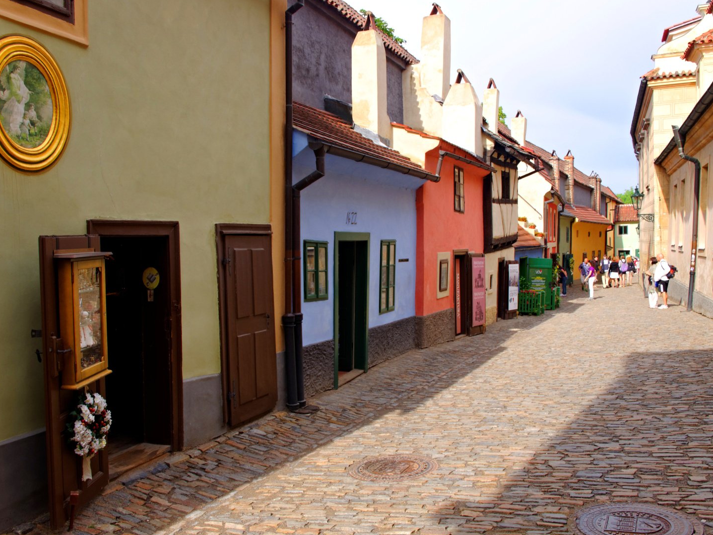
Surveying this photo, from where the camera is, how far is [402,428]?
853cm

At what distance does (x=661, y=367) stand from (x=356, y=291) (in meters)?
5.35

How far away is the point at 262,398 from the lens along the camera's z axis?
8.35 metres

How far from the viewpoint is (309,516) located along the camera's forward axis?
5.62m

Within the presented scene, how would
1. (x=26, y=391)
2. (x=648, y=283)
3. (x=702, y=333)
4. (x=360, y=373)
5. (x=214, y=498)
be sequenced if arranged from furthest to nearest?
(x=648, y=283) → (x=702, y=333) → (x=360, y=373) → (x=214, y=498) → (x=26, y=391)

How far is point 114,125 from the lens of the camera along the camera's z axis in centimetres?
607

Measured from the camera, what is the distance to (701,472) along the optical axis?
603 cm

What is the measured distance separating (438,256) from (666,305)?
11500mm

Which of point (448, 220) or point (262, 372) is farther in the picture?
point (448, 220)

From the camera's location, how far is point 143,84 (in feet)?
21.2

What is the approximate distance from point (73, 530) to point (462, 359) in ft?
32.2

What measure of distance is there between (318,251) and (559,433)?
166 inches

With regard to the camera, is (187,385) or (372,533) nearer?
(372,533)

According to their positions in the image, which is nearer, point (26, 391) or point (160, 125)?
point (26, 391)

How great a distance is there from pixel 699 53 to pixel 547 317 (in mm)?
9807

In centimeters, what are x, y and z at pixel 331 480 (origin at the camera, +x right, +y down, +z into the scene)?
(-24, 205, 657)

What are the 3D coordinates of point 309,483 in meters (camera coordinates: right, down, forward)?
(-0.45, 2.06, 6.51)

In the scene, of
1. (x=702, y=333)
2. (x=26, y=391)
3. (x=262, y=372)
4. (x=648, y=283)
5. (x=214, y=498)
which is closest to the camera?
(x=26, y=391)

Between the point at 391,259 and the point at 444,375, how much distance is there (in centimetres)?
246

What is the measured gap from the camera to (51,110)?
5.40m

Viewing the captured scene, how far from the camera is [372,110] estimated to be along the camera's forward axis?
14.2 meters

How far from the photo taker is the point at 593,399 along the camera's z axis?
31.2 ft

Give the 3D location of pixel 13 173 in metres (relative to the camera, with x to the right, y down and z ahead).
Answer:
(-2.54, -0.69, 5.04)
